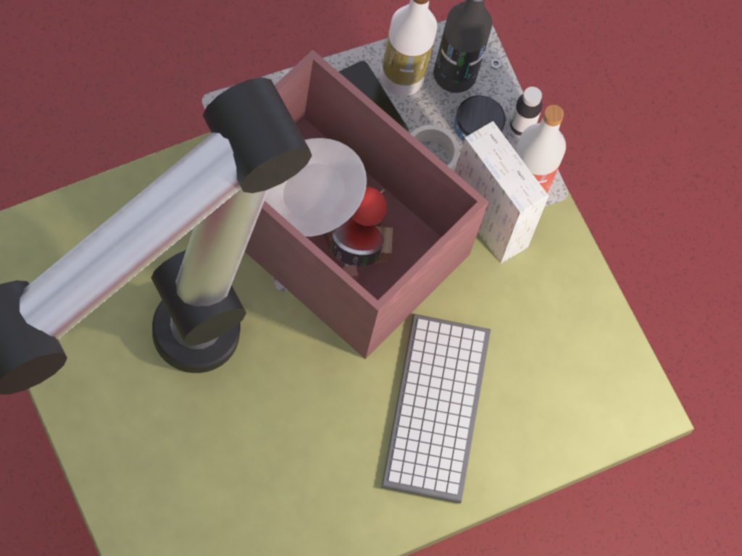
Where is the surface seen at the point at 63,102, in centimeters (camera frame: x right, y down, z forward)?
(-61.3, -35.0, 468.2)

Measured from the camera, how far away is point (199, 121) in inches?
184.81

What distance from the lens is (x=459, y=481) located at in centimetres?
375.6

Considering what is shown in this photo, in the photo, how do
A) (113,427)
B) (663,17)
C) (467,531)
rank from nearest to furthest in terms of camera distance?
(113,427), (467,531), (663,17)

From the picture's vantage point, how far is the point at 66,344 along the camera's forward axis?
12.450 ft

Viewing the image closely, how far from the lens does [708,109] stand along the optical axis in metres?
4.813

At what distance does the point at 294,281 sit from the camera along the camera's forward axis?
3.814 m

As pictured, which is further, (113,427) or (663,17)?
(663,17)

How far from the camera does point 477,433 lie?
3.805 meters

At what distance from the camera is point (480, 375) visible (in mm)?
3828

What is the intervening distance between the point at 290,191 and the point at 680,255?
1134 millimetres

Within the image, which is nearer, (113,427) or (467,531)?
(113,427)

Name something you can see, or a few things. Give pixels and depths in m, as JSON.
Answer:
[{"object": "plate", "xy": [322, 189], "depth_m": 3.826}, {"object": "bottle", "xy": [526, 110], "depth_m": 3.932}]

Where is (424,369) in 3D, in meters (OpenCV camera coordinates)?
(0.088, 0.149, 3.819)

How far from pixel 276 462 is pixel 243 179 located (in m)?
0.728

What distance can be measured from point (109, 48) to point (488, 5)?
2.575ft

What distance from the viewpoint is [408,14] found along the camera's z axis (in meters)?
3.812

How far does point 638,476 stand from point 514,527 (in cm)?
26.7
